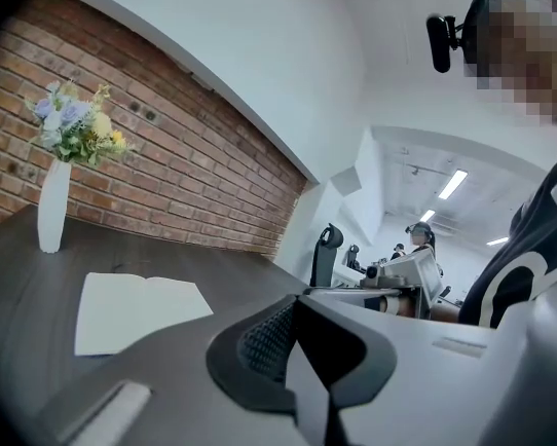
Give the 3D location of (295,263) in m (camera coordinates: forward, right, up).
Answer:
(1.132, 0.124, -0.305)

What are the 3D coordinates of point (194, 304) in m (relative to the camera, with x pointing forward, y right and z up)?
(0.340, -0.211, -0.200)

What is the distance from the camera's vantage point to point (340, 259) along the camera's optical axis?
2.924 meters

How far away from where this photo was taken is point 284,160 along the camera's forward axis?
3.261ft

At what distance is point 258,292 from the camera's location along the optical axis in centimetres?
54.3

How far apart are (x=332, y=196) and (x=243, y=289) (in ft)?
3.394

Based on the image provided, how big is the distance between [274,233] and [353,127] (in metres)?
1.088

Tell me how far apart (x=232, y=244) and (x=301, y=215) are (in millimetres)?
568

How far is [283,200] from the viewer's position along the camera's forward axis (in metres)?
1.117

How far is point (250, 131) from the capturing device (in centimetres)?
75.0

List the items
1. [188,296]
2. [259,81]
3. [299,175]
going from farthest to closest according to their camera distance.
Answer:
1. [299,175]
2. [259,81]
3. [188,296]

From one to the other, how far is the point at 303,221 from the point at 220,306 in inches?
35.26

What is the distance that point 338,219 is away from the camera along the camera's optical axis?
7.183 ft

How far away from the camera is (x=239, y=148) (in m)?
0.747

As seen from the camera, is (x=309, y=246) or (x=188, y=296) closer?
(x=188, y=296)

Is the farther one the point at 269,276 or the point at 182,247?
the point at 269,276

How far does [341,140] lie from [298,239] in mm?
894

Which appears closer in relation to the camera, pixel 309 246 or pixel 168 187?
pixel 168 187

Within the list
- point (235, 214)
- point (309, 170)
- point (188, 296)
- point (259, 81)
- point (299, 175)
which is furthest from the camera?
point (299, 175)

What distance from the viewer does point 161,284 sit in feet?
1.133

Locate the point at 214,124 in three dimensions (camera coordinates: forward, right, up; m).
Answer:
(0.614, -0.295, 0.438)

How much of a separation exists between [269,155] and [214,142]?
34.8cm

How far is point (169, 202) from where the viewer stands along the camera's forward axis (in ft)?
1.944
